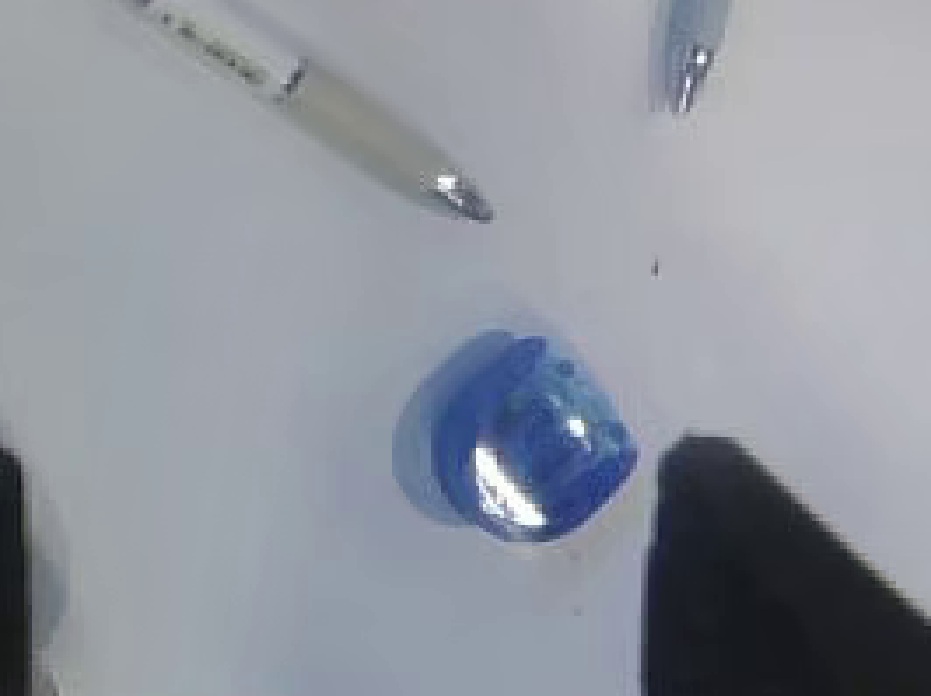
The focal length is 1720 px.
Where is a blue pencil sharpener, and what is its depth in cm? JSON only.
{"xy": [519, 431], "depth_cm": 36.6}
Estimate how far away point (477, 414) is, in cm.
36.7
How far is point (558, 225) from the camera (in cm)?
38.7
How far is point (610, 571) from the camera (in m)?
0.386
